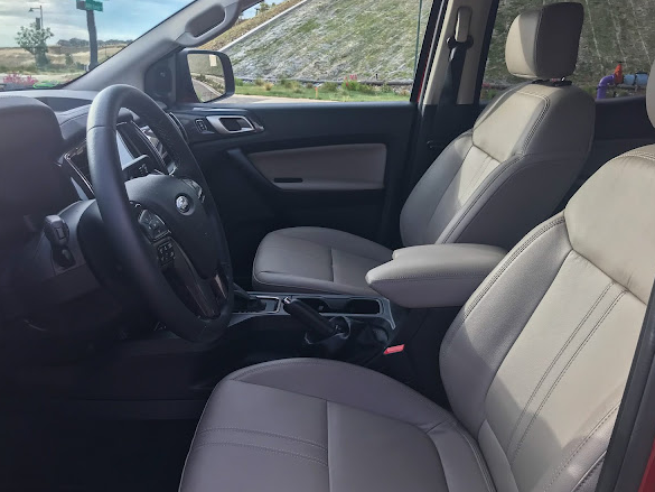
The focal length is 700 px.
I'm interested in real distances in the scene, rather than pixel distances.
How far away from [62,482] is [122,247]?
2.68 feet

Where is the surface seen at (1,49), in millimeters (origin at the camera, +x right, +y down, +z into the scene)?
(-946, -569, 2025)

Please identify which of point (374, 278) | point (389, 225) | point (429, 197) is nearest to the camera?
point (374, 278)

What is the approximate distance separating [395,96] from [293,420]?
1.90m

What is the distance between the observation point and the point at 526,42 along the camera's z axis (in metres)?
2.11

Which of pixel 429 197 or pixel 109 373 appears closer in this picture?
pixel 109 373

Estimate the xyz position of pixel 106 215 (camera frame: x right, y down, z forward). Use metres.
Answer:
(-0.41, -0.06, 1.29)

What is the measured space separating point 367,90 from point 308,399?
1.81 metres

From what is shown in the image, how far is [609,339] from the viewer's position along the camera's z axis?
1146 millimetres

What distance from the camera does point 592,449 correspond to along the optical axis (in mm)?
1028

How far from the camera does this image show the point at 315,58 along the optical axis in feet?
9.84

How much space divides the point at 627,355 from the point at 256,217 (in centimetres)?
204

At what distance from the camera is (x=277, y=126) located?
2934 millimetres

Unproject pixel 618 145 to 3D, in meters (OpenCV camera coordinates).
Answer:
(1.12, -0.39, 2.72)

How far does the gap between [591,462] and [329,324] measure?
89cm

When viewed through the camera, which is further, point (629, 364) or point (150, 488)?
point (150, 488)

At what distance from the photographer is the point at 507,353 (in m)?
1.40

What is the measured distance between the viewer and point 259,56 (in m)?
2.96

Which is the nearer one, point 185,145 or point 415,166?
point 185,145

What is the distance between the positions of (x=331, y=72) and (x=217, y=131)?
561 millimetres

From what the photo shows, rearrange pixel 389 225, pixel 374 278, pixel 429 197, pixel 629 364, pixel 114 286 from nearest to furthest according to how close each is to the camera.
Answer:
1. pixel 629 364
2. pixel 114 286
3. pixel 374 278
4. pixel 429 197
5. pixel 389 225

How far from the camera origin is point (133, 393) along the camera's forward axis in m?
1.72

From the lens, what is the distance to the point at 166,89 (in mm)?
2760
